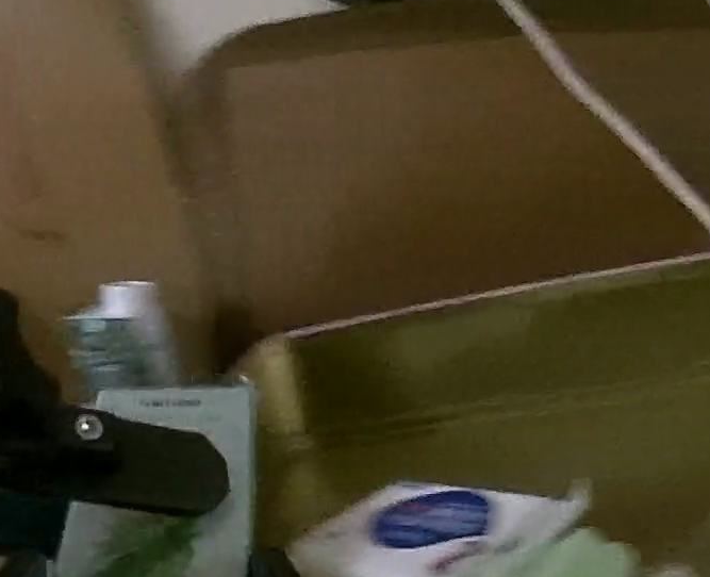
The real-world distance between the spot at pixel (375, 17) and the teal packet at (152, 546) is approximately 39.6 centimeters.
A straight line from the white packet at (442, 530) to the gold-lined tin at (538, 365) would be 16.0 centimeters long.
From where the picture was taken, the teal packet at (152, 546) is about 12.5 centimeters away.
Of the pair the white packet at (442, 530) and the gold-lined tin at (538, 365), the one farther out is the gold-lined tin.
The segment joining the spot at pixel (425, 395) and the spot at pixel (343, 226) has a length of 11.2 centimeters.
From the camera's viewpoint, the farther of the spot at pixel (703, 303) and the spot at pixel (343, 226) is the spot at pixel (343, 226).
